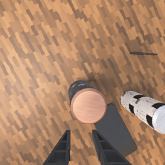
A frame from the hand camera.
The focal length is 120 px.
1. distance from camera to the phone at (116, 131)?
37.0 cm
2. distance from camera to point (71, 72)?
33.3 cm
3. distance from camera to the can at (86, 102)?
22.4 cm
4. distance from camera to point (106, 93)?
35.8 cm
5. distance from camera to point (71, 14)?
30.9 cm
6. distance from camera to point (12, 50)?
30.1 cm
